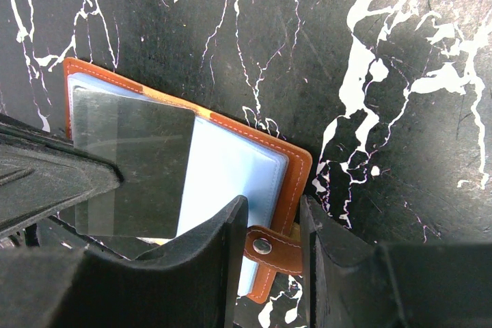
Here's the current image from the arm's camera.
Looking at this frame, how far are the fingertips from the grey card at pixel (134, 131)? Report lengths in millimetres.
~80 millimetres.
